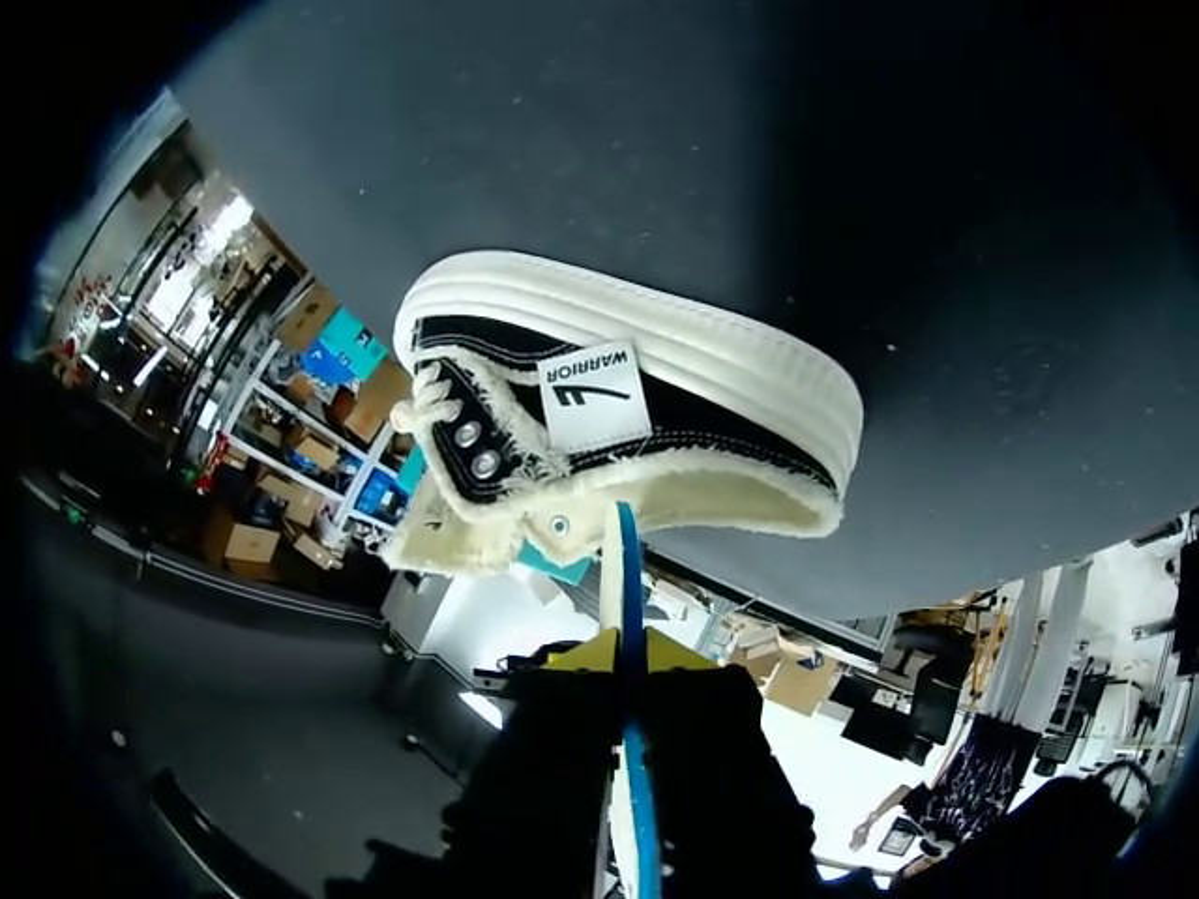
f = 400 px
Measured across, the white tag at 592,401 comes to 32 millimetres.
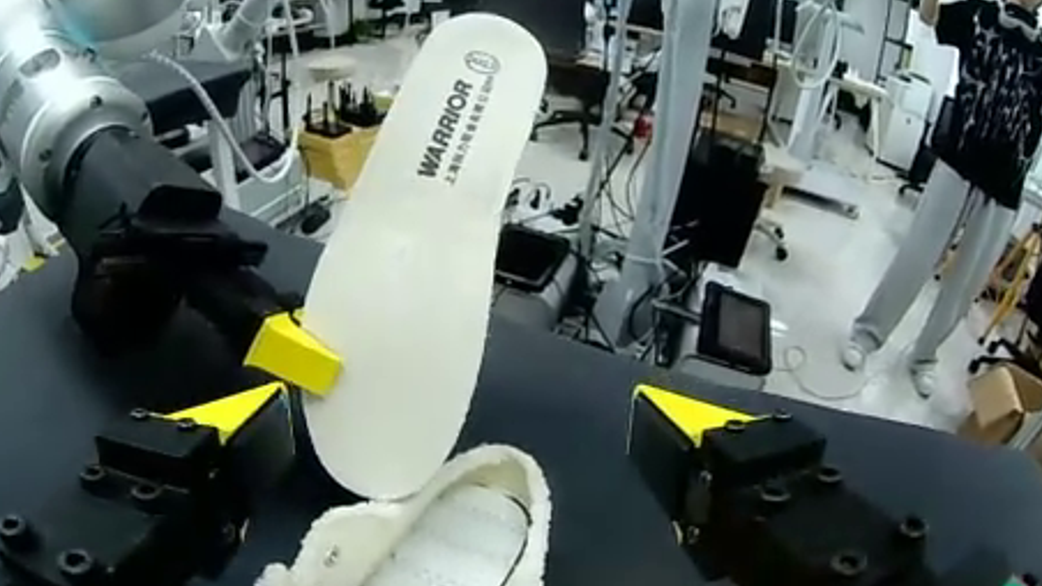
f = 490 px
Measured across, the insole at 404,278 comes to 74 millimetres.
